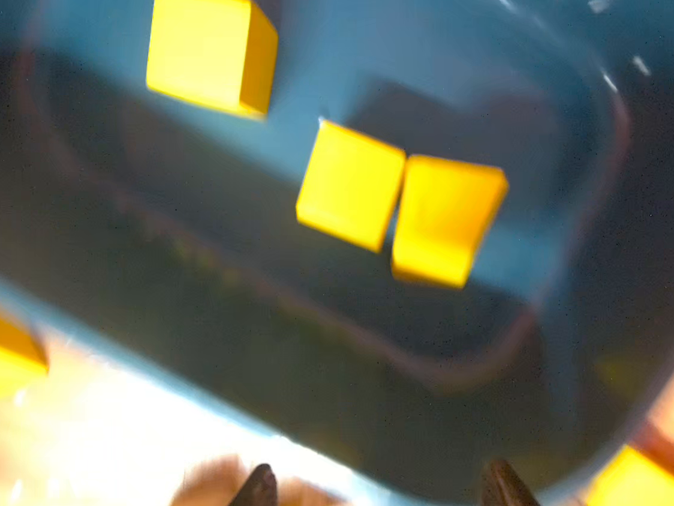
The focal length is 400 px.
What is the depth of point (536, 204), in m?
0.162
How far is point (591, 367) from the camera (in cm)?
13.0
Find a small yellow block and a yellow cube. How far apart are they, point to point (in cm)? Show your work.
Small yellow block: pixel (453, 194), depth: about 13.1 cm
Yellow cube: pixel (353, 179), depth: about 13.3 cm
Difference in the image plane: about 3.3 cm
Depth difference = 13.3 - 13.1 = 0.2 cm
Straight-line distance = sqrt(difference in the image plane^2 + depth difference^2) = sqrt(3.3^2 + 0.2^2) = 3.3 cm
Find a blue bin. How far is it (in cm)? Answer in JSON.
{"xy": [601, 48], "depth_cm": 14.9}
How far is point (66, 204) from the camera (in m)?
0.143
